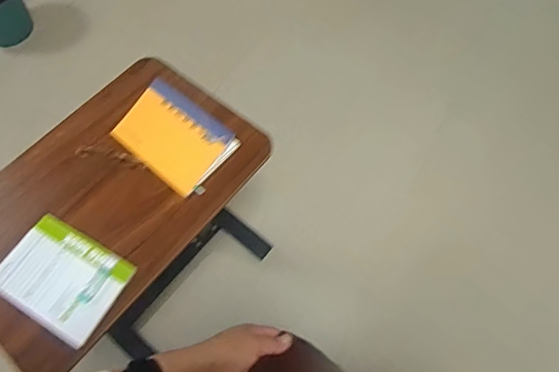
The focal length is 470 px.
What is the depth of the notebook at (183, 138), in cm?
87.4
